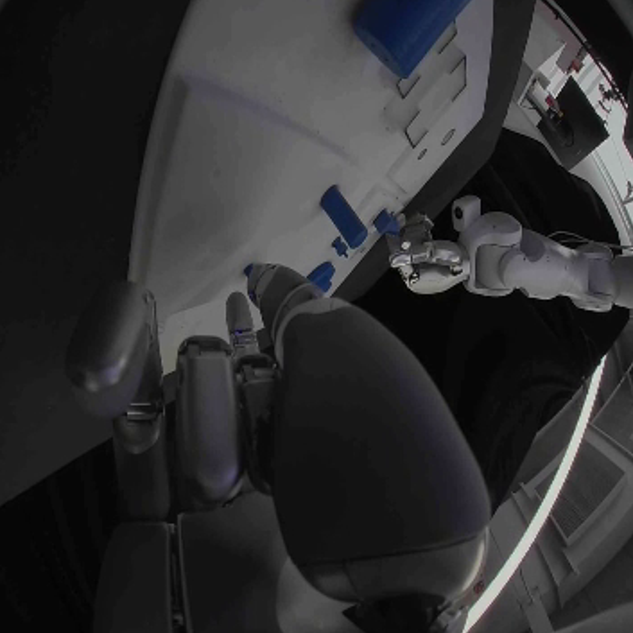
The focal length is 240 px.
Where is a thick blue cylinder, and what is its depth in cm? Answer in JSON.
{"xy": [334, 203], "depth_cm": 15.6}
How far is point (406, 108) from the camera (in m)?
0.129
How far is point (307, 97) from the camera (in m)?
0.098
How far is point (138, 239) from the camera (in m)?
0.096
